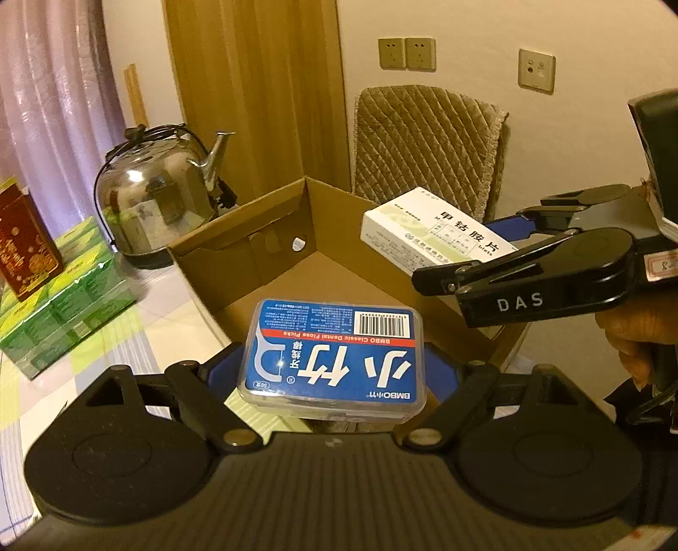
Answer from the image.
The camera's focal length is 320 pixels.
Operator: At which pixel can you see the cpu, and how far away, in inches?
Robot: Can't see any cpu
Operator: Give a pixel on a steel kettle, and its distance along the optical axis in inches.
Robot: (157, 198), 18.8 in
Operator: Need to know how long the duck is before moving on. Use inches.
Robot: Duck not visible
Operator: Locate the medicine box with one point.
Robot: (428, 230)
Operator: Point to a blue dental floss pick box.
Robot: (333, 352)
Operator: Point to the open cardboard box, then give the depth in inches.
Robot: (271, 237), 16.8 in
